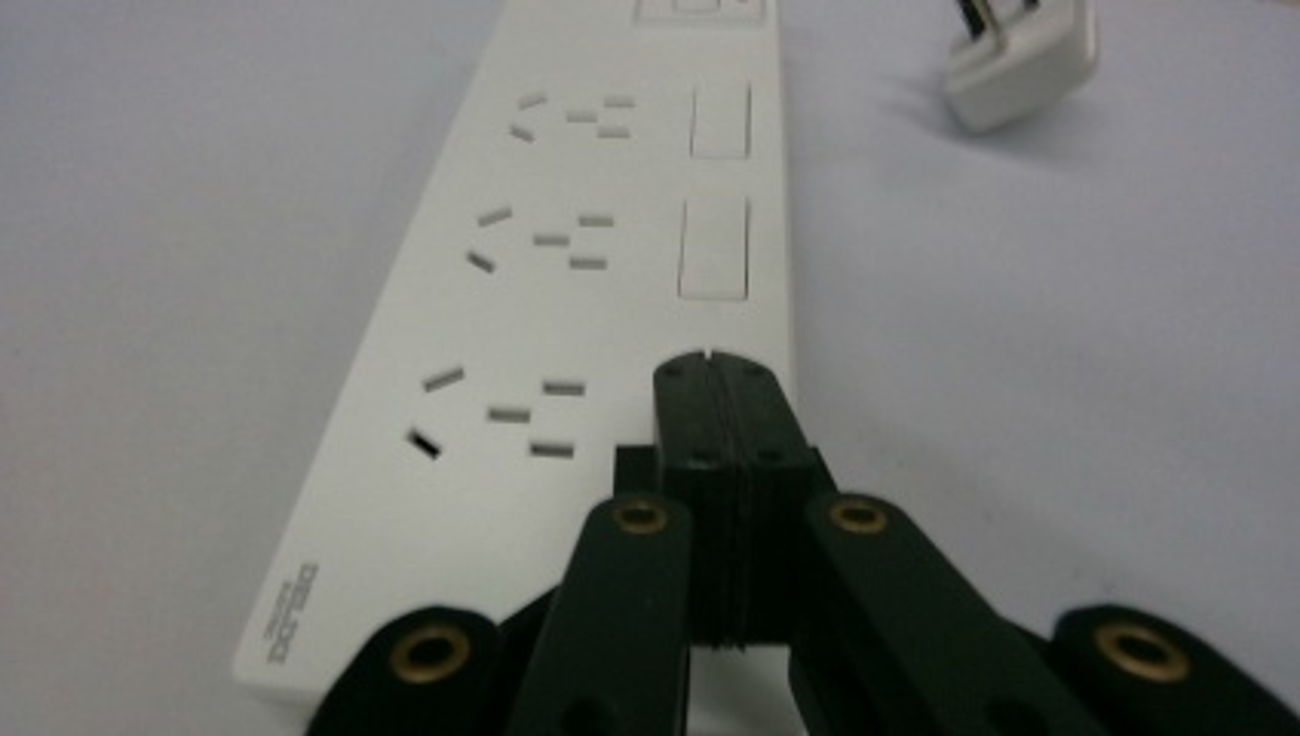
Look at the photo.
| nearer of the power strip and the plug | The power strip |
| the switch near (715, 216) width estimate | 1.4 centimeters |
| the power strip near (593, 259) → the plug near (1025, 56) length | 12.8 centimeters |
